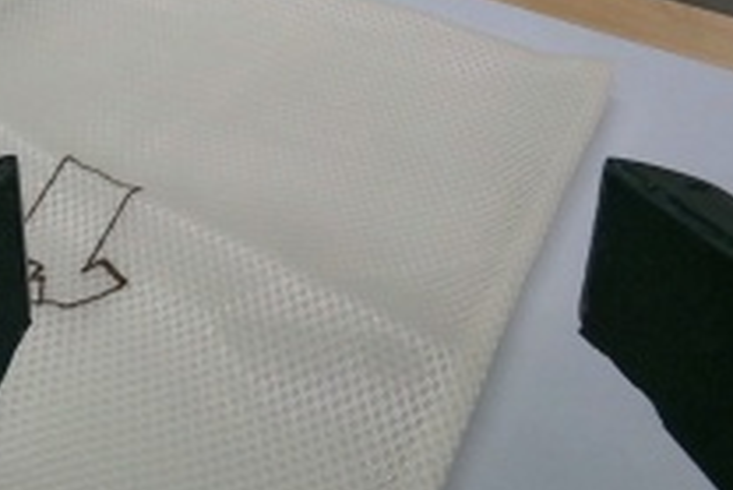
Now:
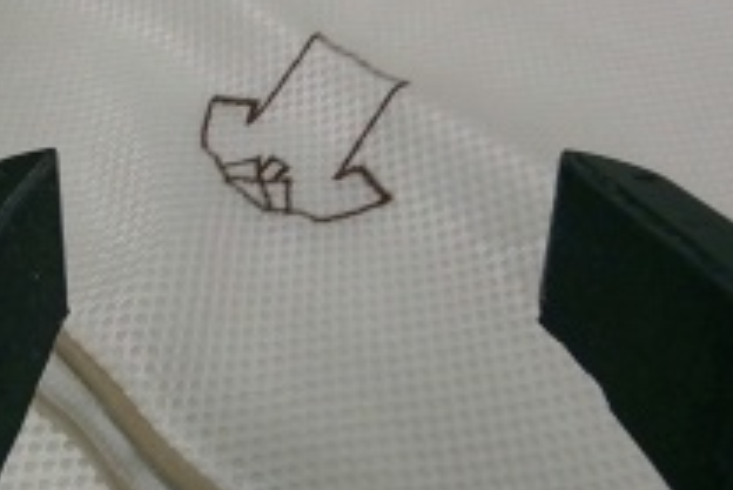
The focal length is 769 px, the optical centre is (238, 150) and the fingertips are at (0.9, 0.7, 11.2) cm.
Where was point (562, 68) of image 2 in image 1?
[268, 164]
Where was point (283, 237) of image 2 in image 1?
[36, 323]
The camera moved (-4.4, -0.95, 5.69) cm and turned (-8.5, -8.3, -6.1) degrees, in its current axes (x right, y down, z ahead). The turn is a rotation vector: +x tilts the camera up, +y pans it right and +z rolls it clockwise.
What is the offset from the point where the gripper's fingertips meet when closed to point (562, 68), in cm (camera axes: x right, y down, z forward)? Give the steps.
Match in image 1: (268, 164)
Lens distortion: small
Without the rotation = (268, 164) rotated by (8.5, 8.3, 6.1) degrees = (386, 58)
Shift in x = 386 - 562 = -176 px
Pixels from centre = 386 - 238 = 148 px
Depth = (focal length * move right - pixels from centre * move ahead) / shift = (769 * (-4.4) - 148 * 5.69) / (-176) = (-3383.6 - 842.12) / (-176) = -4225.72 / (-176) = 24.0 cm
Right of the camera = (x - centre x) * depth / focal length = (562 - 238) * 24.0 / 769 = 10.1 cm
Down from the camera = (y - centre y) * depth / focal length = (68 - 150) * 24.0 / 769 = -2.6 cm
From the fingertips = (right, down, depth) - fingertips = (10.1, -2.6, 24.0) - (0.9, 0.7, 11.2) = (9.2, -3.3, 12.8) cm
Is that point where the fingertips would close? no
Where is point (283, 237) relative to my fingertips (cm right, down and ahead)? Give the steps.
Match in image 1: (36, 323)
Lens distortion: small
Without the rotation = (36, 323) rotated by (8.5, 8.3, 6.1) degrees = (144, 188)
Shift in x = 144 - 283 = -139 px
Pixels from centre = 144 - 238 = -94 px
Depth = (focal length * move right - pixels from centre * move ahead) / shift = (769 * (-4.4) - (-94) * 5.69) / (-139) = (-3383.6 - (-534.86)) / (-139) = -2848.74 / (-139) = 20.5 cm
Right of the camera = (x - centre x) * depth / focal length = (283 - 238) * 20.5 / 769 = 1.2 cm
Down from the camera = (y - centre y) * depth / focal length = (237 - 150) * 20.5 / 769 = 2.3 cm
From the fingertips = (right, down, depth) - fingertips = (1.2, 2.3, 20.5) - (0.9, 0.7, 11.2) = (0.3, 1.6, 9.3) cm
Is that point where the fingertips would close? no
